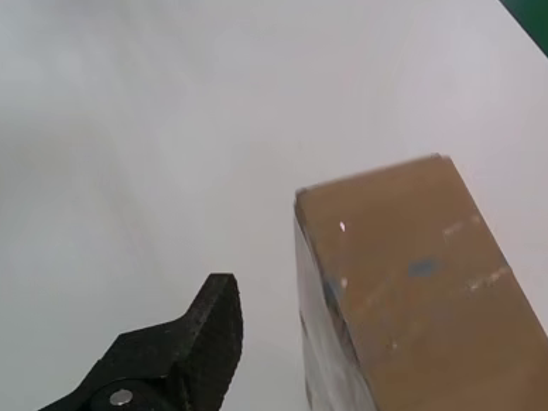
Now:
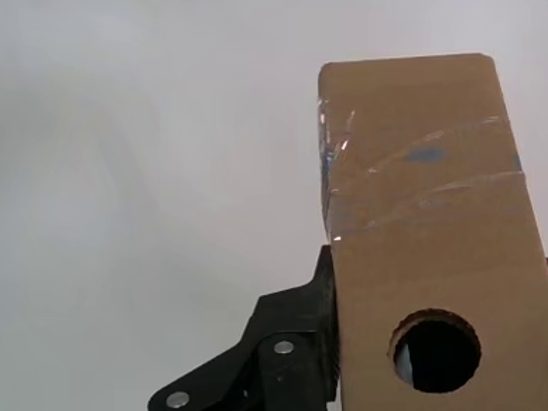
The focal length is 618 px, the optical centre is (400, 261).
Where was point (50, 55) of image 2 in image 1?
[53, 90]
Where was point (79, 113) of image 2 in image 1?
[81, 147]
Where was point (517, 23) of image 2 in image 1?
[511, 66]
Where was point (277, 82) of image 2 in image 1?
[276, 120]
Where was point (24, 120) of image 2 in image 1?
[26, 154]
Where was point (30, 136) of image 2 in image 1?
[32, 169]
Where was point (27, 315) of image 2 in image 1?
[25, 349]
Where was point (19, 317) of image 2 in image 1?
[17, 350]
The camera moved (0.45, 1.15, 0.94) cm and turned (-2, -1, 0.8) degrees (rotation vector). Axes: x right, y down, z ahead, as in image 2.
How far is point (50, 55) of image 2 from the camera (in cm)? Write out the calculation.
Same point in image 1: (53, 90)
Lens distortion: small
With the camera's turn undone = (53, 90) rotated by (2, 1, -0.8) degrees = (61, 73)
Shift in y = 73 - 55 = 18 px
Pixels from centre = 73 - 261 = -188 px
Depth = (focal length * move down - pixels from centre * move ahead) / shift = (618 * 1.15 - (-188) * 0.94) / 18 = (710.7 - (-176.72)) / 18 = 887.42 / 18 = 49.3 cm
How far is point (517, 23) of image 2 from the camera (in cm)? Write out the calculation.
Same point in image 1: (511, 66)
Lens distortion: small
With the camera's turn undone = (511, 66) rotated by (2, 1, -0.8) degrees = (521, 40)
Shift in y = 40 - 23 = 17 px
Pixels from centre = 40 - 261 = -221 px
Depth = (focal length * move down - pixels from centre * move ahead) / shift = (618 * 1.15 - (-221) * 0.94) / 17 = (710.7 - (-207.74)) / 17 = 918.44 / 17 = 54.0 cm
